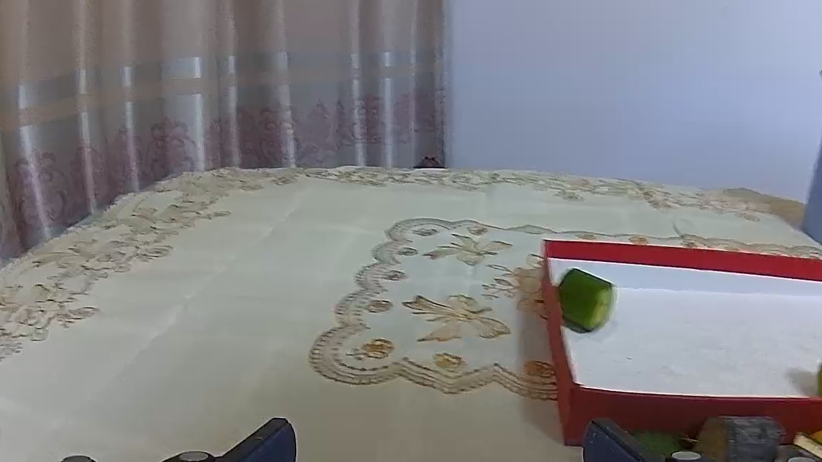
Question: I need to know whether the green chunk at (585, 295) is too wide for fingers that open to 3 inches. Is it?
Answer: no

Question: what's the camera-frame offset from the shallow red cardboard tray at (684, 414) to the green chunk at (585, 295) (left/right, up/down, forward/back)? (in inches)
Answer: left 0.9 inches, then up 2.2 inches, then forward 4.0 inches

